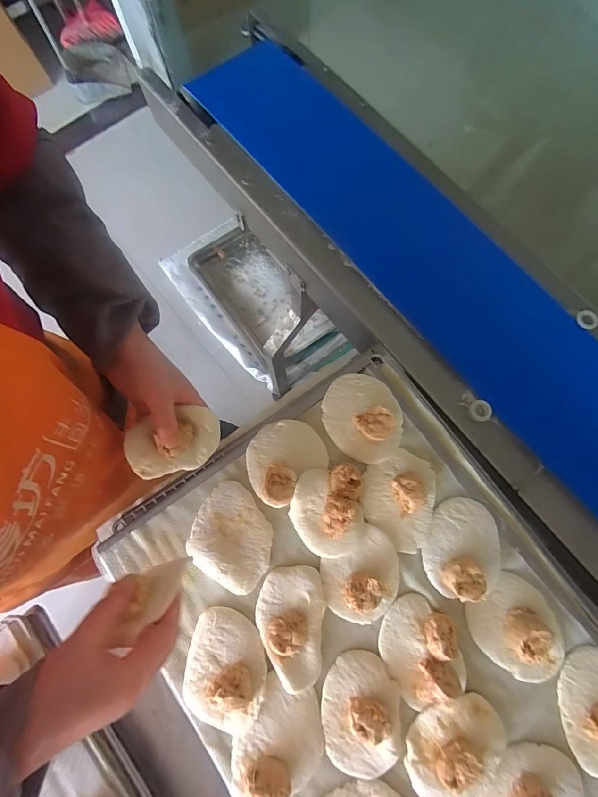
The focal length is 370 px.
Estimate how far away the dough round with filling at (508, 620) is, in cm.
37.6
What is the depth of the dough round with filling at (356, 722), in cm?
36.3
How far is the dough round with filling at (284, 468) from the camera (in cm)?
42.4
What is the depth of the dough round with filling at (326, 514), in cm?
40.5
